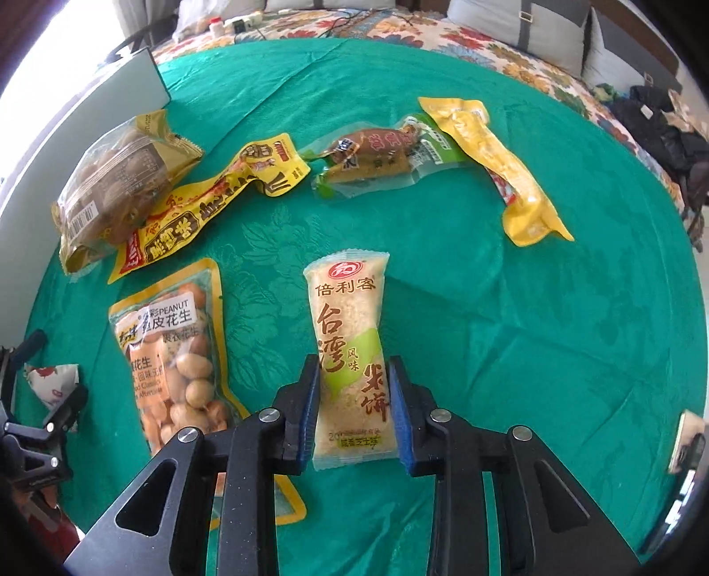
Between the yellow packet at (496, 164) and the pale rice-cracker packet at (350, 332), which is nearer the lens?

the pale rice-cracker packet

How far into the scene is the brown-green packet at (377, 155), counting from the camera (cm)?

17 cm

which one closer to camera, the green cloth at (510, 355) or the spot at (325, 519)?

the spot at (325, 519)

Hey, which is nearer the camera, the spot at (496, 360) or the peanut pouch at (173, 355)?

the peanut pouch at (173, 355)

